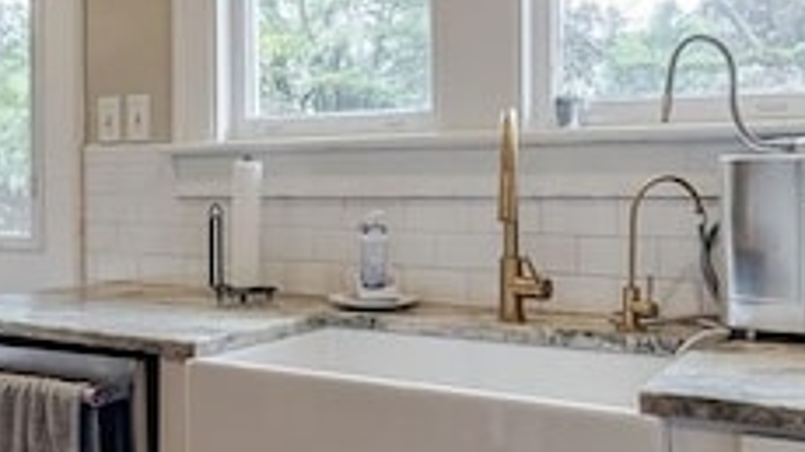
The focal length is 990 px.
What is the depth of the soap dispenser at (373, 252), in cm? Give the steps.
Edges: (367, 213), (378, 295)
Real size ≈ 17.4 cm
Size in the image = √((378 - 367)² + (295 - 213)²) = 83 px
Depth = focal length · real size / size in the image = 990 · 17.4 / 83 = 207.5 cm
